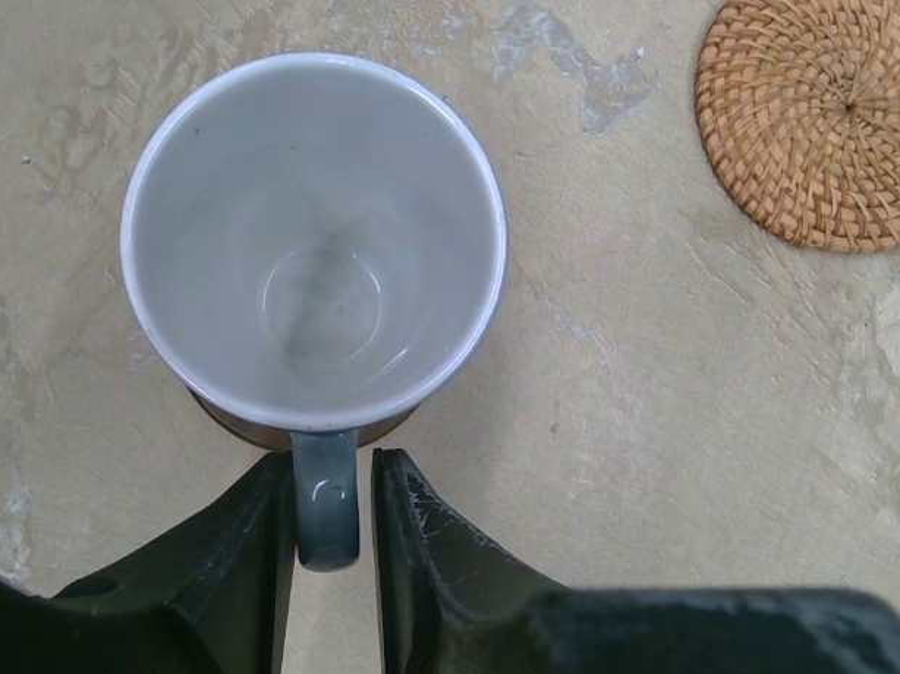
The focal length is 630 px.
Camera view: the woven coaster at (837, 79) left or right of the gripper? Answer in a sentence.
With the gripper as reference, the woven coaster at (837, 79) sits to the right.
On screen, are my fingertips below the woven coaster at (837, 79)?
Yes.
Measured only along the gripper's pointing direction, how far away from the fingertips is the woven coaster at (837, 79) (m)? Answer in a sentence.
Ignoring sideways offset, the woven coaster at (837, 79) is ahead of the fingertips along the gripper's axis by 0.135 metres.
